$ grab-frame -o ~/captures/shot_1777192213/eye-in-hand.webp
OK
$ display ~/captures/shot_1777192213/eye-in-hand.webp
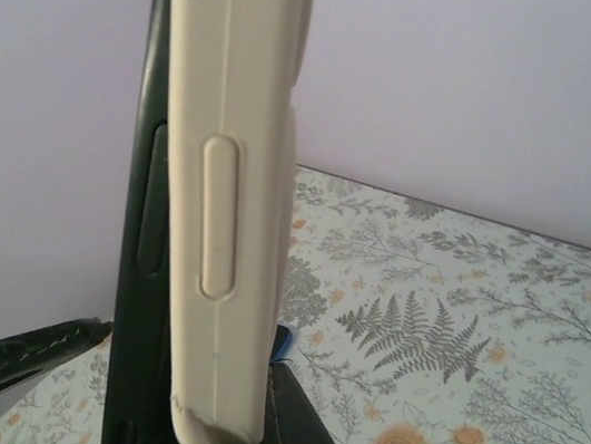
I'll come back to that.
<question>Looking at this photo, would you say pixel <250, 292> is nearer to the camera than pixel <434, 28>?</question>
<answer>yes</answer>
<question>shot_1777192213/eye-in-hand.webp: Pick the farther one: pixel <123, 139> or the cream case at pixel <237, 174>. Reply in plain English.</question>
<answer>pixel <123, 139></answer>
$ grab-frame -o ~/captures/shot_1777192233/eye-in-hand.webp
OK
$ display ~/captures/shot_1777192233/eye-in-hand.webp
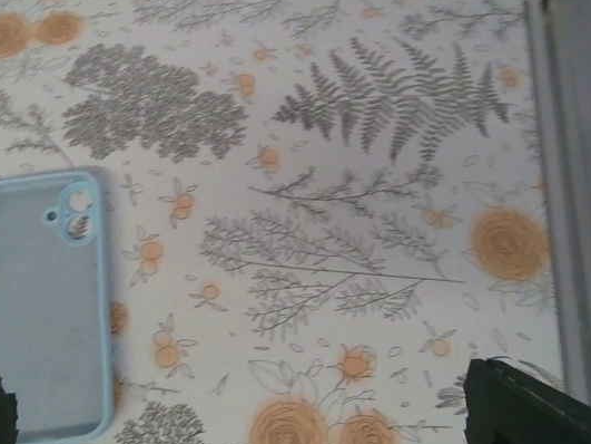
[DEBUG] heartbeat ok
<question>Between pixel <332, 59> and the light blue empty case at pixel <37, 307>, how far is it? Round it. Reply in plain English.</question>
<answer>I'd say 25 cm.</answer>
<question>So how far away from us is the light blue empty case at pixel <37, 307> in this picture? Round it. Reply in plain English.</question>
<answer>It's 25 cm away.</answer>
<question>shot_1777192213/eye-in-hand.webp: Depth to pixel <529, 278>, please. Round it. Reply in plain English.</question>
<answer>The camera is 49 cm from pixel <529, 278>.</answer>
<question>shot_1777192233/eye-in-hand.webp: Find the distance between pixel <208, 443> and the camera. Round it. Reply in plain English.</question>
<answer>It's 24 cm away.</answer>
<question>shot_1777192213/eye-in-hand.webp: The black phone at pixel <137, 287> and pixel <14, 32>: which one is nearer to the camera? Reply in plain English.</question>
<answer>The black phone at pixel <137, 287> is the nearer one.</answer>
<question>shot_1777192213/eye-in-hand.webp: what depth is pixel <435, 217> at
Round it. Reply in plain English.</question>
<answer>Pixel <435, 217> sits about 60 cm away.</answer>
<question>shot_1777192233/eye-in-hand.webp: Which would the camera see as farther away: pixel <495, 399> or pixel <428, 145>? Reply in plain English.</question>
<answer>That's pixel <428, 145>.</answer>
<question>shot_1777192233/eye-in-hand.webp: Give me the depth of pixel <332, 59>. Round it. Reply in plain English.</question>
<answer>Somewhere near 34 cm.</answer>
